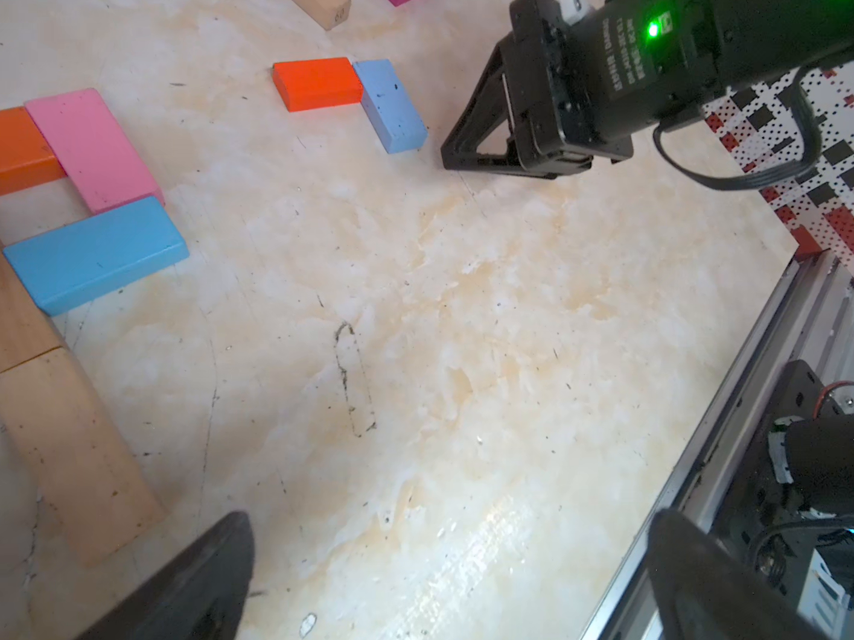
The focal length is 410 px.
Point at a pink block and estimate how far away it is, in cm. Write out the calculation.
Pixel: (95, 152)
Edges: (59, 95), (127, 203)
Size in pixels = sqrt((127 - 59)^2 + (203 - 95)^2) = 128 px
Physical size: about 6.0 cm
Depth = focal length * physical size / size in pixels = 410 * 6.0 / 128 = 19.2 cm
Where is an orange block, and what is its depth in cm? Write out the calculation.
Pixel: (320, 82)
Edges: (277, 88), (357, 77)
Size in pixels = sqrt((357 - 277)^2 + (88 - 77)^2) = 81 px
Physical size: about 5.2 cm
Depth = focal length * physical size / size in pixels = 410 * 5.2 / 81 = 26.3 cm
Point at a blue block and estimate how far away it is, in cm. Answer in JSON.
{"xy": [87, 258], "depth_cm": 17.4}
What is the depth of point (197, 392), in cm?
18.5
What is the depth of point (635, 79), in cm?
17.5
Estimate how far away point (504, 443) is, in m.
0.237
